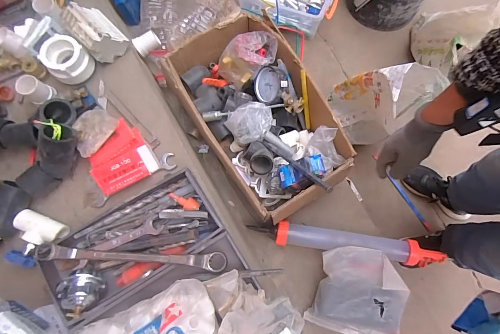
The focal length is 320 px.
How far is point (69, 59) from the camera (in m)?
0.67
